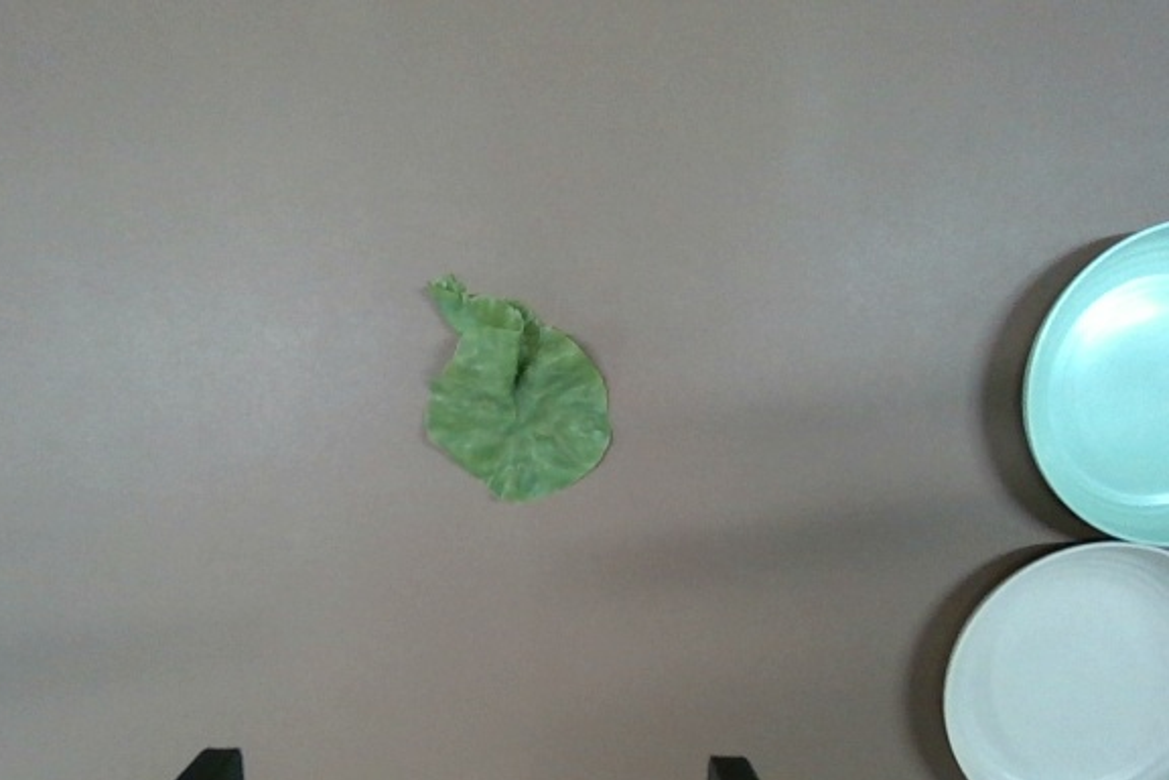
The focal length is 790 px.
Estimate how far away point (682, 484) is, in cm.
50.4
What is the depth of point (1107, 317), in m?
0.482
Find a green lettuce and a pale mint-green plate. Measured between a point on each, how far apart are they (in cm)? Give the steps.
Green lettuce: at (520, 399), depth ≈ 48.7 cm
Pale mint-green plate: at (1107, 386), depth ≈ 48.9 cm
Offset across the image ≈ 36.8 cm
Depth offset = 48.9 - 48.7 = 0.2 cm
Straight-line distance = √(offset across the image² + depth offset²) = √(36.8² + 0.2²) = 36.8 cm
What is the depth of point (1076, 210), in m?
0.481
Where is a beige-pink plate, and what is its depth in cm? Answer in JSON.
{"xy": [1068, 693], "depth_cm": 51.8}
